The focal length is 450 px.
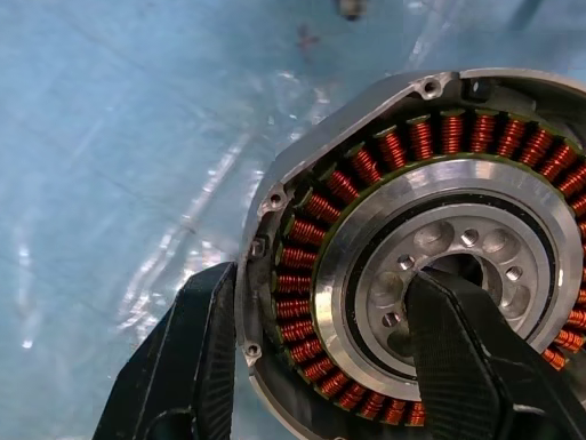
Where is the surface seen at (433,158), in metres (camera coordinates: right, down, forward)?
(0.029, -0.013, 0.093)

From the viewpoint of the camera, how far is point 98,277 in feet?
0.449

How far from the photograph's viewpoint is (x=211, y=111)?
13.0 centimetres

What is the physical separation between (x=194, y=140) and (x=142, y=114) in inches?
0.68

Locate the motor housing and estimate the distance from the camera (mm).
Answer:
(435, 178), 94 mm

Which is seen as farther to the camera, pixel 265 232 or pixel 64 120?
pixel 64 120

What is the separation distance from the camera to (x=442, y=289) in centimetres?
8.4

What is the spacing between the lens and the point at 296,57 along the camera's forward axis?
13.0cm

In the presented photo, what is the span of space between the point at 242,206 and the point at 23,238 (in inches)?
2.73

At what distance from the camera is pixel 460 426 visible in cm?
7.2

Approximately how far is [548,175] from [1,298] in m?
0.153

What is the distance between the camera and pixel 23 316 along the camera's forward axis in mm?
136

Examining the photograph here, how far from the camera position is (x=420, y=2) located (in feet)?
0.459

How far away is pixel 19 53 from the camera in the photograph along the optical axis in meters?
0.131

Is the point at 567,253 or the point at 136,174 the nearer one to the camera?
the point at 567,253

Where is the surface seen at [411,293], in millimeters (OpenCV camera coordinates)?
(25, 16, 97)

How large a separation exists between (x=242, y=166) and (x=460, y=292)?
73mm
